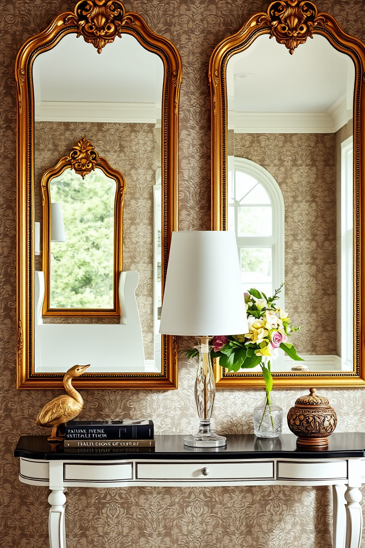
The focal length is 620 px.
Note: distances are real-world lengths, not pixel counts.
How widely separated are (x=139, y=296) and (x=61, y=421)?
2.19ft

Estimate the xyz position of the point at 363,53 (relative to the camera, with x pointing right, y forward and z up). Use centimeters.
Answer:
(85, 291, 103)

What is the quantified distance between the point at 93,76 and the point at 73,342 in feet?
4.03

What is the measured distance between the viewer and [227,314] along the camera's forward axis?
2497 millimetres

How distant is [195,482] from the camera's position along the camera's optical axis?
246cm

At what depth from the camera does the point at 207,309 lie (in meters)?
2.47

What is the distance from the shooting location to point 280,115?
289cm

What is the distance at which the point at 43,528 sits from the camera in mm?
2832

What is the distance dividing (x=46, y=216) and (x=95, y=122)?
487 millimetres

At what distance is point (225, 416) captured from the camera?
287 centimetres

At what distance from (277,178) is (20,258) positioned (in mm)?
1244

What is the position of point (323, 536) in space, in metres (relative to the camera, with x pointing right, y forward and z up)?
(0.67, 2.85, -1.24)

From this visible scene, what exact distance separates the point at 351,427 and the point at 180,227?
4.08 feet

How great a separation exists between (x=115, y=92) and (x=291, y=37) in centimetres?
85

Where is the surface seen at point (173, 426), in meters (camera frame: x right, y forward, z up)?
(-0.04, 2.87, -0.72)

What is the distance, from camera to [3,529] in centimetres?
283

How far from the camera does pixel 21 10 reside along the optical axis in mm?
2922

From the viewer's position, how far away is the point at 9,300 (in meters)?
2.88
